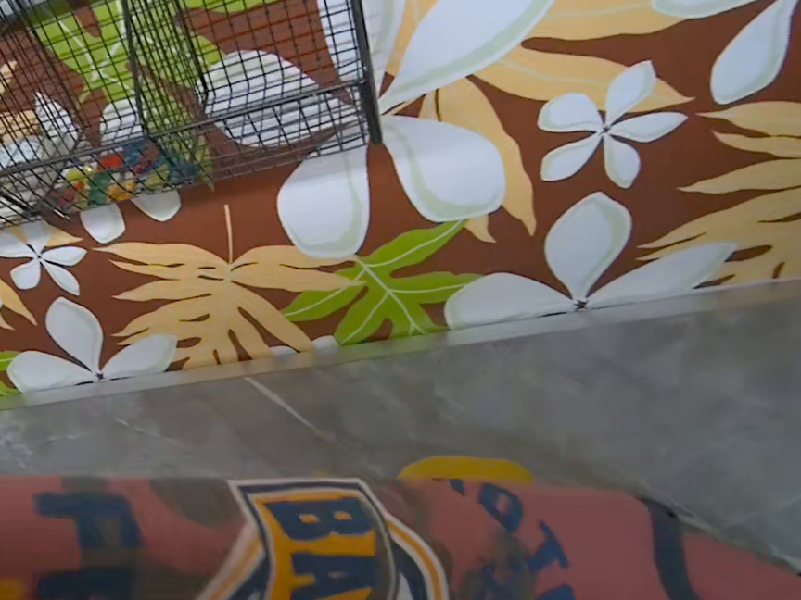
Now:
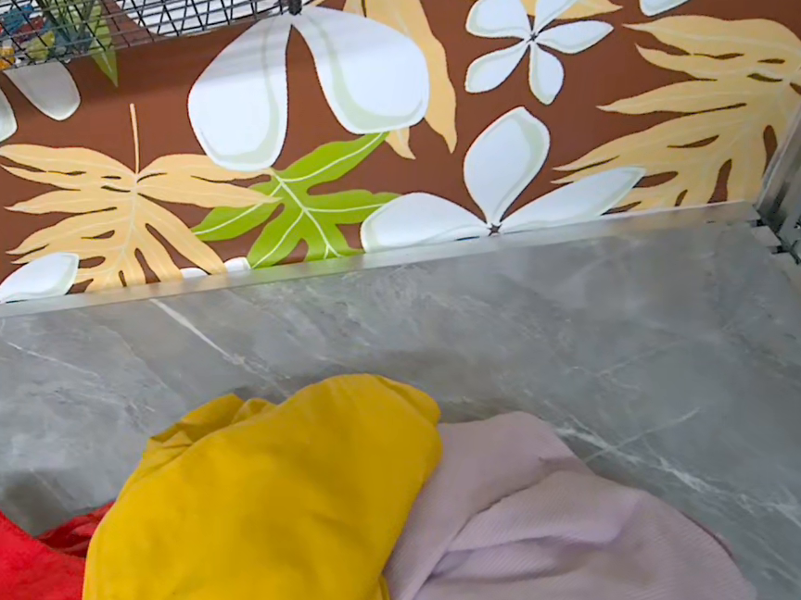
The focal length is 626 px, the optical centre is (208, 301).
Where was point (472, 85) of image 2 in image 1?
[547, 174]
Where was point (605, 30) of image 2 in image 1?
[679, 119]
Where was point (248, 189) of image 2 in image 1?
[334, 274]
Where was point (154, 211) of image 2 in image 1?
[246, 296]
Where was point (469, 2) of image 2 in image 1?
[539, 103]
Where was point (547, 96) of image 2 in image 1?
[625, 181]
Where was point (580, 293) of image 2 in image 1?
[674, 371]
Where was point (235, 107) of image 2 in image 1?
[320, 203]
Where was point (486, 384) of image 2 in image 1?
[579, 463]
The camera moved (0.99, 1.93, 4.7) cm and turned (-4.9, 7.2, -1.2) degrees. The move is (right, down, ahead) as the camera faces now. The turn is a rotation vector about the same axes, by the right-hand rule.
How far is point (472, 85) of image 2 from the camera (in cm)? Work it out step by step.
In image 1: (547, 174)
Lens distortion: small, but non-square pixels can throw off triangulation
Depth ≈ 47.2 cm
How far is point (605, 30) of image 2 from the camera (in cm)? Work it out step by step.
In image 1: (679, 119)
Lens distortion: small, but non-square pixels can throw off triangulation
Depth ≈ 43.8 cm
